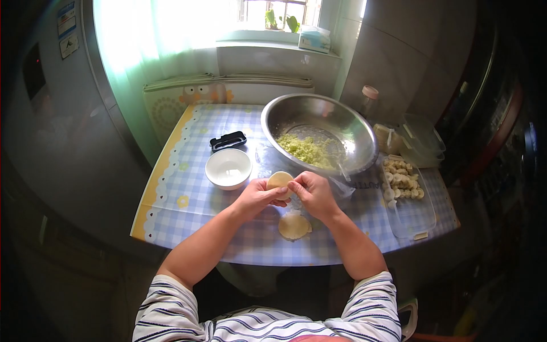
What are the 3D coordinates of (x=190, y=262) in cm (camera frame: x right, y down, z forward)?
(-14.4, 17.5, 25.8)

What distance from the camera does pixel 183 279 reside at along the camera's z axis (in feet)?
0.83

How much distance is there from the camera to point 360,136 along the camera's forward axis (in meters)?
0.51

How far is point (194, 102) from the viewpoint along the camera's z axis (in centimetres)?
65.0

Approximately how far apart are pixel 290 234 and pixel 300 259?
6.3 centimetres

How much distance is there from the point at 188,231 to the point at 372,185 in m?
0.53

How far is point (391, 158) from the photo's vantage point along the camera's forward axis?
51.0 cm

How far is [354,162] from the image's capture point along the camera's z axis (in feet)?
1.61

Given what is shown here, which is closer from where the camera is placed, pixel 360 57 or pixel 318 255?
pixel 318 255

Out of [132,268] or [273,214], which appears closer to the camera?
[273,214]

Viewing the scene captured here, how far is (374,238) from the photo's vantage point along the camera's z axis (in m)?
0.37

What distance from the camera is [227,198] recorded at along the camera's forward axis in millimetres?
421

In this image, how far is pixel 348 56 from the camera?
20.45 inches

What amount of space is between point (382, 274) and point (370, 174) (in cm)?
32.5

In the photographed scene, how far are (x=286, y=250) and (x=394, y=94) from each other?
73.7 centimetres

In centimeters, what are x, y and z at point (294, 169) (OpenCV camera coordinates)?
(6.9, 1.0, 47.4)

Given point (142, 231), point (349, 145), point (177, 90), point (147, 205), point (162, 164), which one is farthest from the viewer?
point (177, 90)

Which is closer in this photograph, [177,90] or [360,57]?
[360,57]

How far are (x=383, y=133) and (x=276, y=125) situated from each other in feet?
1.28

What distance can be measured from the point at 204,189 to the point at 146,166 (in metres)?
0.45

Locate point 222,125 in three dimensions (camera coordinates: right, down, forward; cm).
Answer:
(-16.6, -14.1, 58.9)

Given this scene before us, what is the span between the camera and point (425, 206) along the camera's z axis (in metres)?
0.43

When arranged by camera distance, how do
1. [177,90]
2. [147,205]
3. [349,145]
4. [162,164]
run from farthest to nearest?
[177,90], [349,145], [162,164], [147,205]
